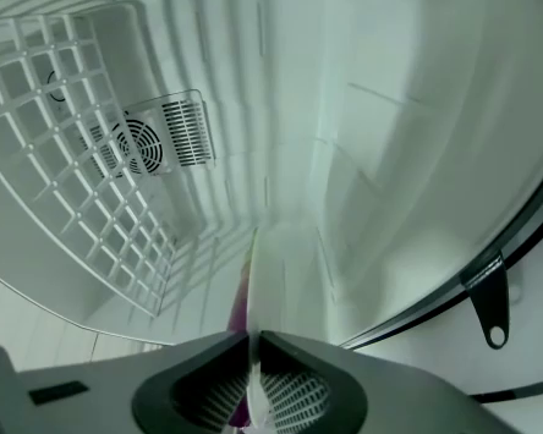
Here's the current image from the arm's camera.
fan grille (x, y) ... (143, 144)
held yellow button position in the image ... No held yellow button in this image.
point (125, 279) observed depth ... 25.5 cm.
